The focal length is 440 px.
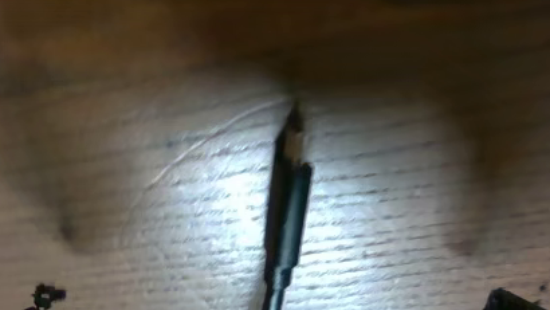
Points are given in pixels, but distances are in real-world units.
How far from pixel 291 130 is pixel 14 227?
0.075 meters

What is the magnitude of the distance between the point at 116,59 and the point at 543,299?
11.9 centimetres

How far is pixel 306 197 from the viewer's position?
0.309ft

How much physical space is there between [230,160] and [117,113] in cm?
2.6

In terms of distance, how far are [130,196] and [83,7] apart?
4.2cm

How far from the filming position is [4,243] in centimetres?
10.8

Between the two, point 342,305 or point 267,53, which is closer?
point 267,53

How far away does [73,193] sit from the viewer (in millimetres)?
101

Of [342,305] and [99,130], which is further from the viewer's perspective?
[342,305]

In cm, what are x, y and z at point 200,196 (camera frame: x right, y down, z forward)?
(-1.8, 1.0, 10.2)

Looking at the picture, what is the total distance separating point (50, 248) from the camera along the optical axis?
108 millimetres

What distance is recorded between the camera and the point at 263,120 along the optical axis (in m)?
0.094

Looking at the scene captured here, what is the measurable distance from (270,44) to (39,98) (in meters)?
0.051

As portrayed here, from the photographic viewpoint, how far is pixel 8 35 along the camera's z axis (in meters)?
0.086

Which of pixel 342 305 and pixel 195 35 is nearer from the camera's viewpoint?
pixel 195 35

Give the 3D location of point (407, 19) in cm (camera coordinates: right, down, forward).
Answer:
(2.5, -2.5, 8.6)

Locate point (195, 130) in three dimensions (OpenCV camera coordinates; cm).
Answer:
(-1.8, -0.5, 9.4)

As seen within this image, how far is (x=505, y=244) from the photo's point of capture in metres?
0.106

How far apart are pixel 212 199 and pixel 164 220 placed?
0.54 inches

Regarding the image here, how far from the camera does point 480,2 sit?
0.277ft

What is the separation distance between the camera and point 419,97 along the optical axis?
0.300ft
